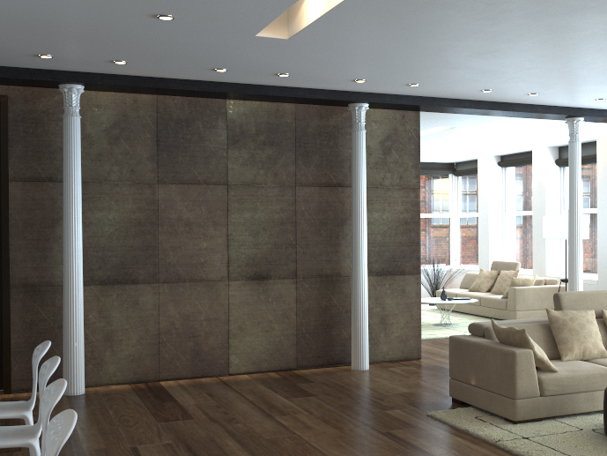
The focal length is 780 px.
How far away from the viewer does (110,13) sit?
17.7ft

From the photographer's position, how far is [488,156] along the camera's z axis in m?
15.5

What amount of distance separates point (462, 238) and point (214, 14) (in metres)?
12.5

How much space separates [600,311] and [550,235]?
4833 mm

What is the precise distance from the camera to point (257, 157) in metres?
8.39

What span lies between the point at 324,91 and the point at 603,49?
2943mm

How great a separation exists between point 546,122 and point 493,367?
5477 millimetres

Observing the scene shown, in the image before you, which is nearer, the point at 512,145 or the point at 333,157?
the point at 333,157

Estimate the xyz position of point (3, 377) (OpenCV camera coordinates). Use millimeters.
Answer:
(-2798, 1397, 7550)

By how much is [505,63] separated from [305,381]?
365cm

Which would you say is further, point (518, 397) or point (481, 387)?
point (481, 387)

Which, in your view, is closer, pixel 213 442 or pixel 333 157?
pixel 213 442

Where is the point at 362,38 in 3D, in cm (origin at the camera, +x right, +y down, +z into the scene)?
(46, -146, 600)

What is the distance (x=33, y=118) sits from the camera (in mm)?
7649

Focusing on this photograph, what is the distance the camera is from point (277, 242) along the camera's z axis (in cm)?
846

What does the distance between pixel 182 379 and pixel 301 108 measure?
314 centimetres

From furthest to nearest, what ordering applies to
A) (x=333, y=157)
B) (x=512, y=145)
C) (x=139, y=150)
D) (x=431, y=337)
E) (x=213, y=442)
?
(x=512, y=145), (x=431, y=337), (x=333, y=157), (x=139, y=150), (x=213, y=442)

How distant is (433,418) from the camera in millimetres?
6237

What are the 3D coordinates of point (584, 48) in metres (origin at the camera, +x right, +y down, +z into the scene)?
(2.30, -1.47, 6.27)

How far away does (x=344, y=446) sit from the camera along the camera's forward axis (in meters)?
5.49

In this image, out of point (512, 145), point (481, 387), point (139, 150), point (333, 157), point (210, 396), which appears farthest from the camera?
point (512, 145)

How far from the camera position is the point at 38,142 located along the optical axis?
7.67 meters

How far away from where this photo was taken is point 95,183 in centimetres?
784
